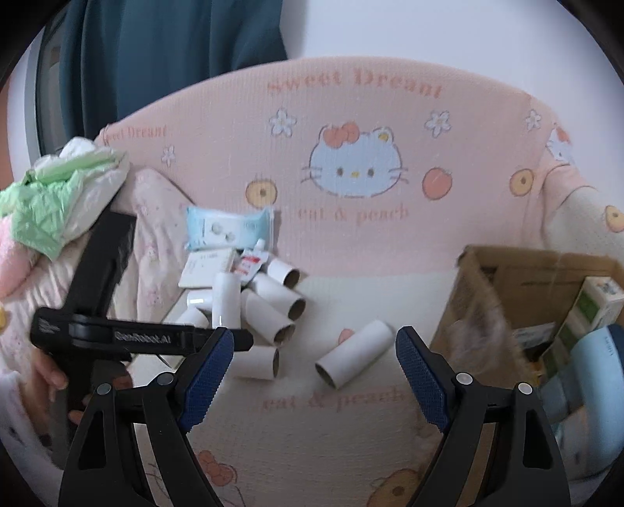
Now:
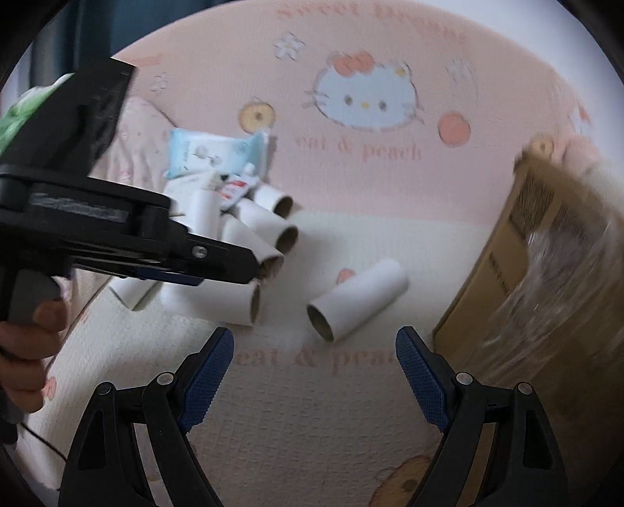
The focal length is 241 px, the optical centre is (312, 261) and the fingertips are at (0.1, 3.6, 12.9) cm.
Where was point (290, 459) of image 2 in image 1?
[305, 473]
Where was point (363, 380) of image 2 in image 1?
[360, 415]
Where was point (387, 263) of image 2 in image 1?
[378, 323]
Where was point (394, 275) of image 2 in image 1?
[384, 332]
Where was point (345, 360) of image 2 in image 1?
[346, 401]
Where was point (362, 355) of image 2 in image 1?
[359, 396]
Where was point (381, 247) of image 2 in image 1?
[376, 303]
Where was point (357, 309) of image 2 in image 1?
[354, 361]
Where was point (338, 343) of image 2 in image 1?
[340, 389]
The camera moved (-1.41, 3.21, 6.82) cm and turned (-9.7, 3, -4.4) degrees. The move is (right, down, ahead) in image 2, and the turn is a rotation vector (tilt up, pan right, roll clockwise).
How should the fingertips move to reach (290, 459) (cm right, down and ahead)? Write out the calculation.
In image 1: (305, 473)
Lens distortion: too large to triangulate
Depth: about 13.3 cm
Right of the camera: about -1.6 cm
Down from the camera: about 14.7 cm
Offset = (right, down, depth) - fingertips = (-1.6, 14.7, 13.3) - (0.1, 3.6, 12.9) = (-1.7, 11.1, 0.4) cm
Between the fingers? no
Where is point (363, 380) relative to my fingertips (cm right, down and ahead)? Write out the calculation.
In image 1: (360, 415)
Lens distortion: too large to triangulate
Depth: about 17.7 cm
Right of the camera: about 4.2 cm
Down from the camera: about 9.7 cm
Offset = (right, down, depth) - fingertips = (4.2, 9.7, 17.7) - (0.1, 3.6, 12.9) = (4.1, 6.1, 4.8) cm
Between the fingers? no
